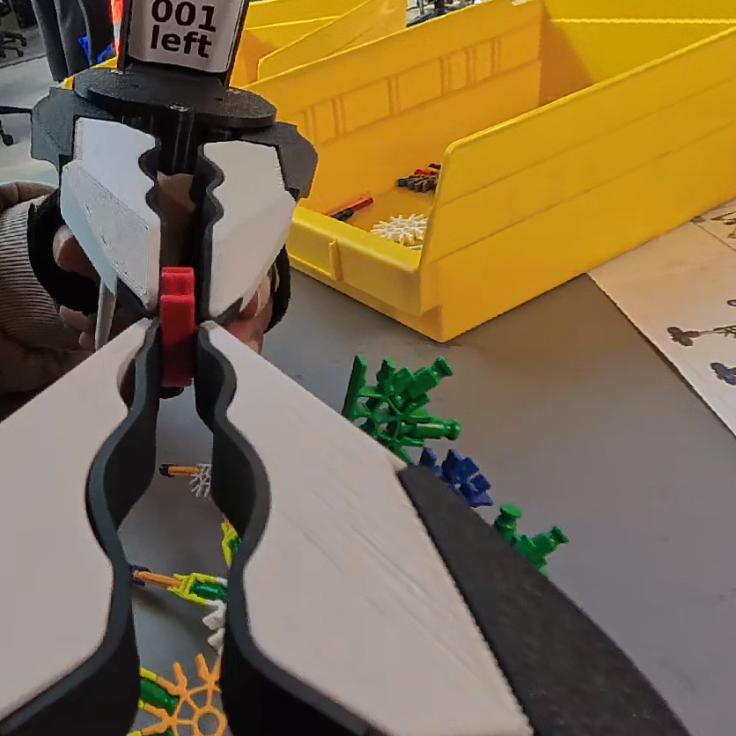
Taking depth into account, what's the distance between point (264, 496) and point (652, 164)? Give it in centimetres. 36.6 centimeters.
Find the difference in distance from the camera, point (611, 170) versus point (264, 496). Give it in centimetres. 29.6 centimeters.
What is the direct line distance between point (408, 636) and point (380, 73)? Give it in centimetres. 49.8 centimeters.
